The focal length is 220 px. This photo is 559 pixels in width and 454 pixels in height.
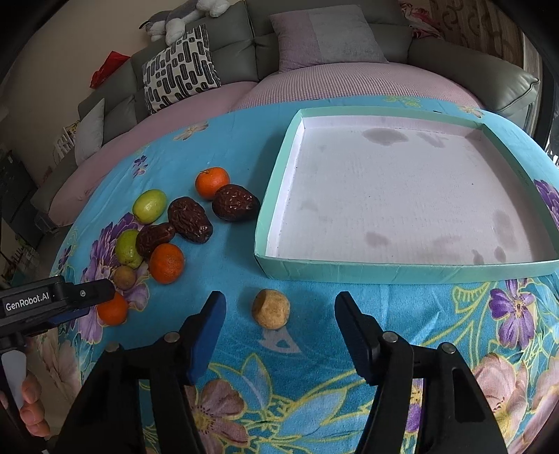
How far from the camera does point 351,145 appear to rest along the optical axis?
0.23m

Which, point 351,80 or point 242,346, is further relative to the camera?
point 351,80

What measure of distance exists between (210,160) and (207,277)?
0.643 ft

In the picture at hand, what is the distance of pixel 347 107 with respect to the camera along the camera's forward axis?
0.23m

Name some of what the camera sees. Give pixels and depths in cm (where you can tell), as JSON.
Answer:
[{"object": "grey sofa", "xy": [245, 38]}, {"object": "separate tan round fruit", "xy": [271, 309], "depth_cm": 12.1}, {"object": "teal tray", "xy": [402, 271], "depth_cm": 10.7}]

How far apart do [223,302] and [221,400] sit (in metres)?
0.07

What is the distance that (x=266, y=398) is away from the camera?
103 mm

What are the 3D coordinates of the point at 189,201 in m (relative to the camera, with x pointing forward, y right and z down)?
(0.194, -0.087, -0.038)

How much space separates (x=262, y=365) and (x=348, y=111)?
29.7 centimetres

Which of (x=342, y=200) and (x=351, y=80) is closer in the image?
(x=342, y=200)

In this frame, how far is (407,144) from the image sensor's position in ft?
0.68

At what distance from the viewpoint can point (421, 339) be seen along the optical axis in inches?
3.94

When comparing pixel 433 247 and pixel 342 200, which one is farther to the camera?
pixel 342 200

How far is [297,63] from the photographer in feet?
1.87

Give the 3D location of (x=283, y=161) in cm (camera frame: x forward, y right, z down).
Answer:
(19.8, 0.4, -7.7)

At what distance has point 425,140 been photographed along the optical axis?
20.6 centimetres

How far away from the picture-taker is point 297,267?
127 millimetres

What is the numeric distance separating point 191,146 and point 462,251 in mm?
411
